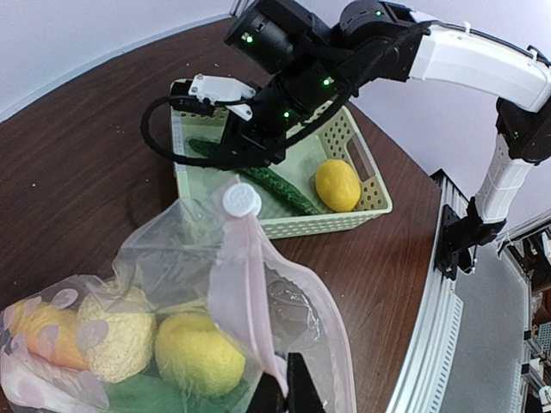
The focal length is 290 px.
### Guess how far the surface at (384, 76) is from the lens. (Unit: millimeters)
around 227 mm

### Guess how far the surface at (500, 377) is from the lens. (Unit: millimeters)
around 485 mm

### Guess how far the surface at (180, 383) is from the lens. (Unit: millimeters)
around 188 mm

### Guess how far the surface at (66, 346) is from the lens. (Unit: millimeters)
around 162 mm

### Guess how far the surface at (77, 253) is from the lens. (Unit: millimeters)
around 268 mm

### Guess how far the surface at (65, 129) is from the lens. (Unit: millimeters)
around 315 mm

